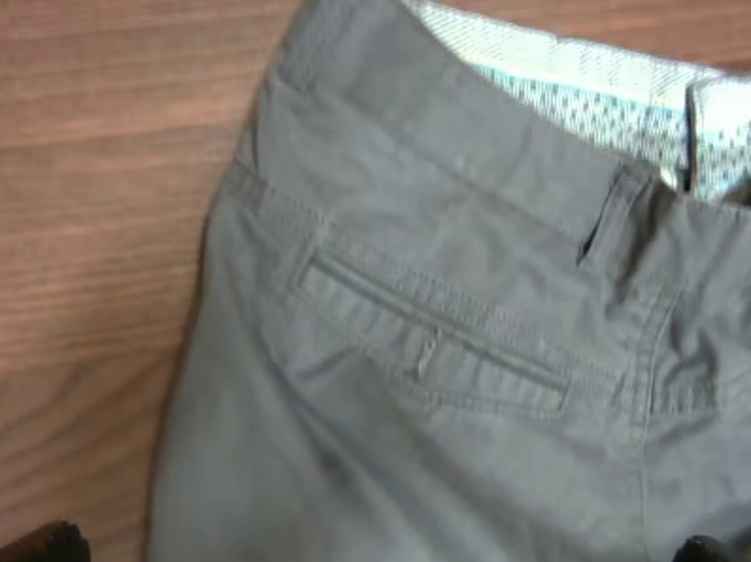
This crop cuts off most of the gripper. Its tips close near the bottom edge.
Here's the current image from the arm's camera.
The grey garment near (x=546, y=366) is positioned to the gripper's right.
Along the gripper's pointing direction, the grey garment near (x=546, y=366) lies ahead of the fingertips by 18 centimetres.
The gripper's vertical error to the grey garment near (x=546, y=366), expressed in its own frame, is 6 centimetres down.
